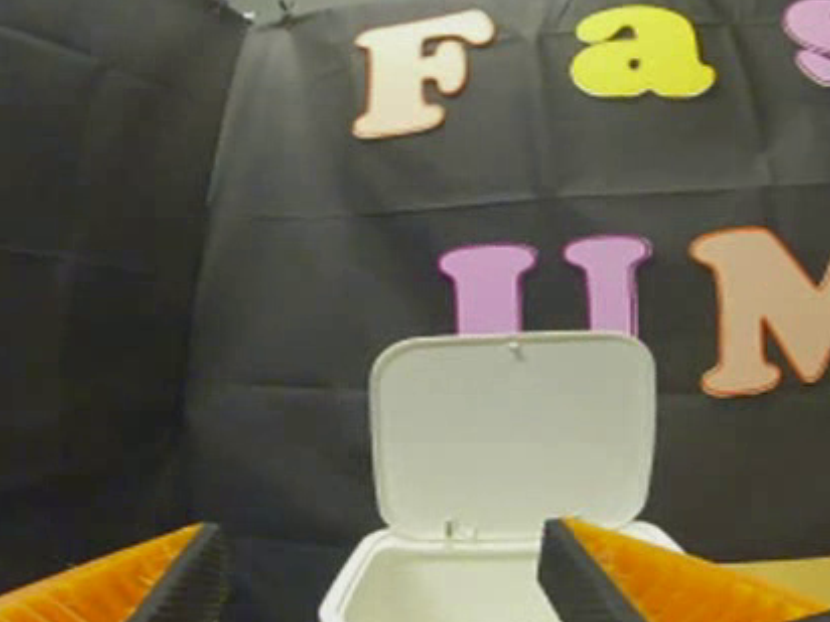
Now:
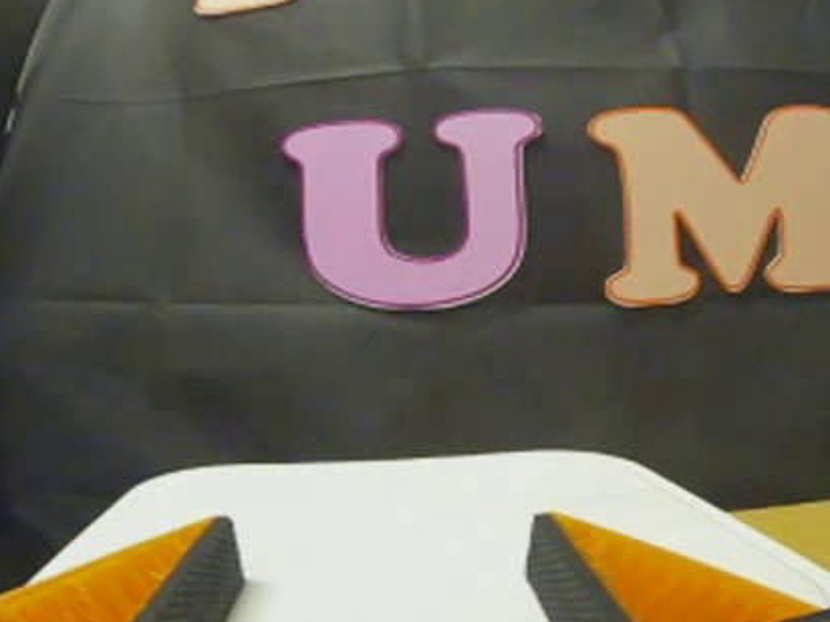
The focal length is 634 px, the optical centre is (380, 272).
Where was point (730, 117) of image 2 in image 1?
[812, 231]
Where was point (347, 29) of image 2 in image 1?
[486, 156]
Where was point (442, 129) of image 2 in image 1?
[570, 252]
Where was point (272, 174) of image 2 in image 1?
[431, 287]
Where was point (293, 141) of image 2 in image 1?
[447, 260]
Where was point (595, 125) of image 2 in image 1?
[696, 246]
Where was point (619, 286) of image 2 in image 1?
[713, 381]
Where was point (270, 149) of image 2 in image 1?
[429, 266]
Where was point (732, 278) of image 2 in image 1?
[808, 371]
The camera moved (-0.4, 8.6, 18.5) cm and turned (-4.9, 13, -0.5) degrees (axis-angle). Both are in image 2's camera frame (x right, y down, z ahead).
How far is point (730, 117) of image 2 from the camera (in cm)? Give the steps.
Same point in image 1: (812, 231)
Lens distortion: too large to triangulate
Estimated depth ~ 70.8 cm
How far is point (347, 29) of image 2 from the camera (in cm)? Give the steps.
Same point in image 1: (486, 156)
Lens distortion: too large to triangulate
Estimated depth ~ 86.1 cm
